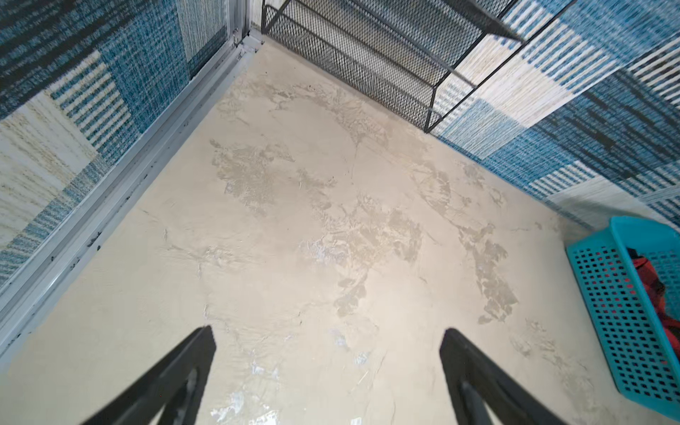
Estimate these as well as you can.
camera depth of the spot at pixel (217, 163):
36.7 centimeters.
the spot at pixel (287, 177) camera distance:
39.7 centimeters.
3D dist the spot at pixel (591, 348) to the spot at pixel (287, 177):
68.6 centimeters.
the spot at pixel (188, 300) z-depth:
29.4 centimeters.
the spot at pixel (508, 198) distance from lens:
56.5 centimeters.
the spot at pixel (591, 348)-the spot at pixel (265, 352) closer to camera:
The spot at pixel (265, 352).
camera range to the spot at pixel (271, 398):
28.6 centimeters.
